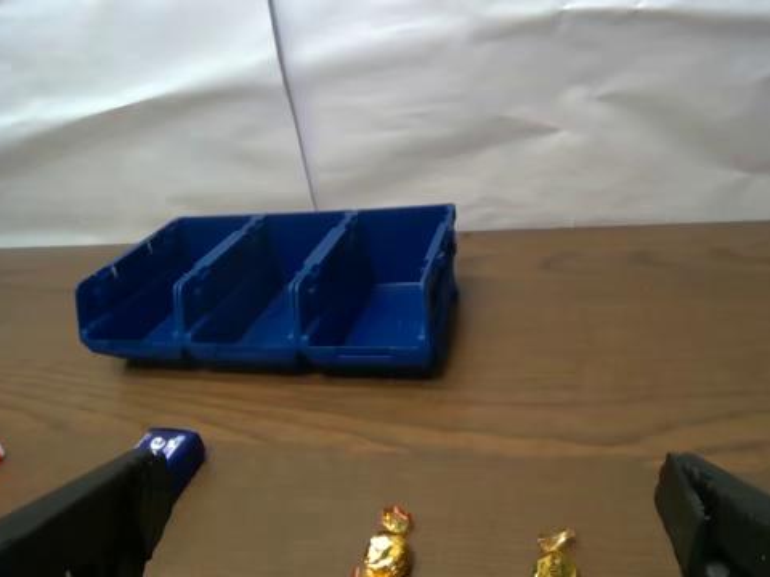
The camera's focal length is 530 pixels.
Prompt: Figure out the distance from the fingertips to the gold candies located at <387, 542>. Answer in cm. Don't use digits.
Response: nineteen centimetres

